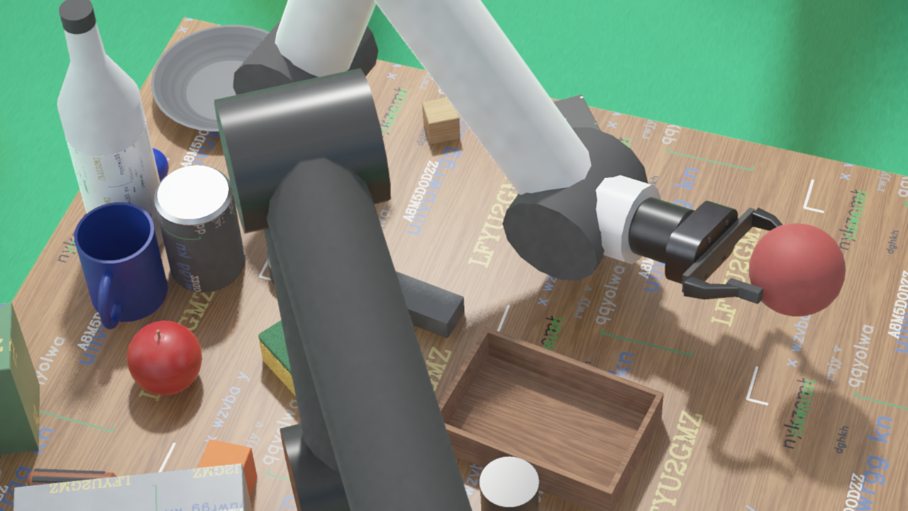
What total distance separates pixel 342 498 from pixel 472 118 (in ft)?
1.346

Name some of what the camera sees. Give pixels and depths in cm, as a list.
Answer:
- mug (127, 277): 182.6 cm
- cube (440, 121): 198.5 cm

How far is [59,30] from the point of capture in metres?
3.004

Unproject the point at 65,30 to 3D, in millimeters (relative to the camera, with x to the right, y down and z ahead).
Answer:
(-343, -199, 1722)

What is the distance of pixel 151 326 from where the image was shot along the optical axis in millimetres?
1795

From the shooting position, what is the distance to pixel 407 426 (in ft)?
3.999

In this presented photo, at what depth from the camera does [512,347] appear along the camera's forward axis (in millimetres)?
1803

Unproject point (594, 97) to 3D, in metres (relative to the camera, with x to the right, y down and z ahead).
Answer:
(0.206, -0.233, 2.876)

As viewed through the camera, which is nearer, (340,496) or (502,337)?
(340,496)

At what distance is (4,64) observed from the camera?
2.962 metres

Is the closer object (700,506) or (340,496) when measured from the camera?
(340,496)

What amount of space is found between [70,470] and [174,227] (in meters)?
0.245

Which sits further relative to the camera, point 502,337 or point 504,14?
point 504,14

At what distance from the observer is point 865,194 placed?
1.946 meters

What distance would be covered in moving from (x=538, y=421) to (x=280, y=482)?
240mm

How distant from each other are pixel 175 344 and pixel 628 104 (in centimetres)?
123.6

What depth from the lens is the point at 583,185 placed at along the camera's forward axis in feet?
5.848

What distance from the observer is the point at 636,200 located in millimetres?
1773
